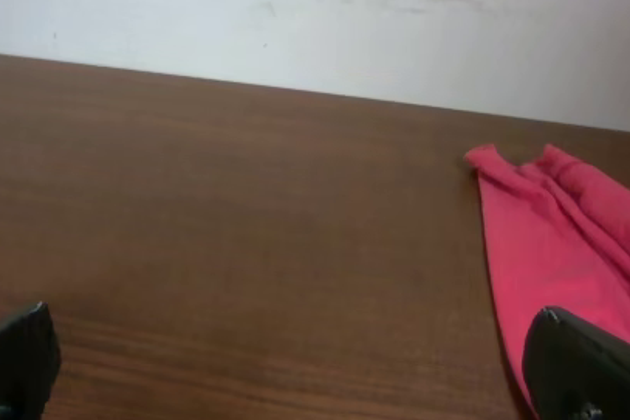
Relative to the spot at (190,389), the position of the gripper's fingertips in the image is higher.
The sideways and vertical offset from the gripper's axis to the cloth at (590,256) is 22.8cm to the right and 16.5cm down.
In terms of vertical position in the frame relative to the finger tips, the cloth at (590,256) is further up.
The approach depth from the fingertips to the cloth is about 24.3cm.
